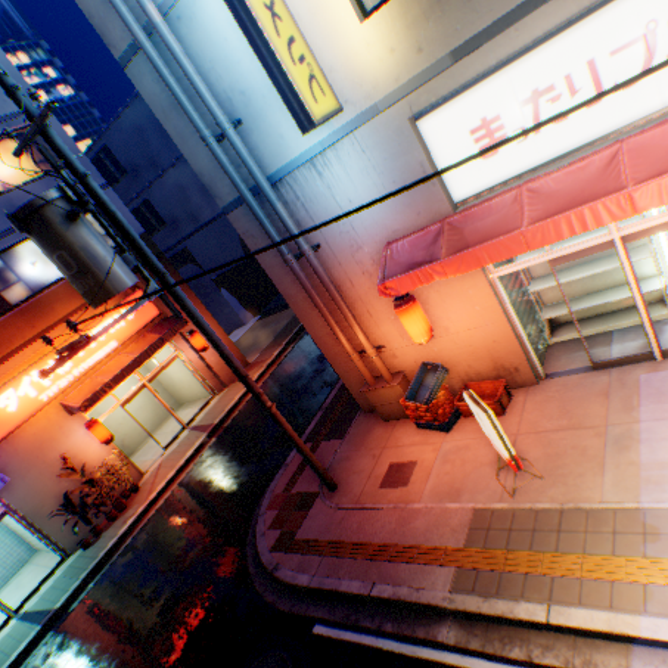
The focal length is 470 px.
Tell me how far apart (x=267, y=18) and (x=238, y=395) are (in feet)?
45.2

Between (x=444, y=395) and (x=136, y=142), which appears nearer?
(x=444, y=395)

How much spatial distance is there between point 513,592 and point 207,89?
9.00 metres

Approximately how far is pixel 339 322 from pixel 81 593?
1038 cm

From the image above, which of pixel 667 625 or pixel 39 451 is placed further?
pixel 39 451

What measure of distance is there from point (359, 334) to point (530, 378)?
11.5ft

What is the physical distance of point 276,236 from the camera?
9376mm

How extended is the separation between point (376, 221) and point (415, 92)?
85.7 inches

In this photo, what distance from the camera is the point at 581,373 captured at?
336 inches

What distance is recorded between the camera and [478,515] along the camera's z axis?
23.6 ft

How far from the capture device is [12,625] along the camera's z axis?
42.8ft

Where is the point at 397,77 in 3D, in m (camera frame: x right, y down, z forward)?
(0.94, -3.69, 7.04)

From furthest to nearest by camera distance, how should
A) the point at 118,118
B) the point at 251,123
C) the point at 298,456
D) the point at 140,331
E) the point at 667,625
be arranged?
the point at 118,118, the point at 140,331, the point at 298,456, the point at 251,123, the point at 667,625

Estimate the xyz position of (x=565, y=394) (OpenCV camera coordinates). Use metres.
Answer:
(4.23, 1.13, 8.32)

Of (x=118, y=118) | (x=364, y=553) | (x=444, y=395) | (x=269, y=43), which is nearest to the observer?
(x=269, y=43)

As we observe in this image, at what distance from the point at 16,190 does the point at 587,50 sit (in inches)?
660

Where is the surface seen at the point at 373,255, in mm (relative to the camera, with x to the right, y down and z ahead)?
(775, -1438, 8983)

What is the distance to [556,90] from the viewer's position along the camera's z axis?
642cm

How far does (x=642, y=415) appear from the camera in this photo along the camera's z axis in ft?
23.0

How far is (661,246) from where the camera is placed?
27.5ft

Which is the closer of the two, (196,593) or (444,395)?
(444,395)

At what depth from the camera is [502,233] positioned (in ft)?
22.4

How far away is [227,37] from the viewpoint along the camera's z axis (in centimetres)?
788
